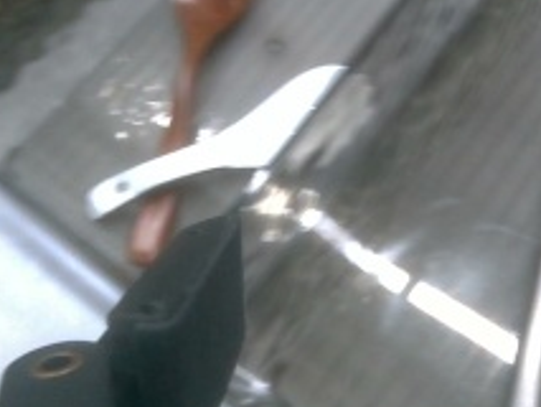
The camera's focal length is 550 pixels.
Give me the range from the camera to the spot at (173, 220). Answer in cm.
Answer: 25.0 centimetres
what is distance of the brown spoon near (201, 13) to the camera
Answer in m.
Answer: 0.280 metres
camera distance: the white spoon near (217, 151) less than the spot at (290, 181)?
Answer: No
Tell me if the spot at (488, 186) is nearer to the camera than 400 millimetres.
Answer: Yes
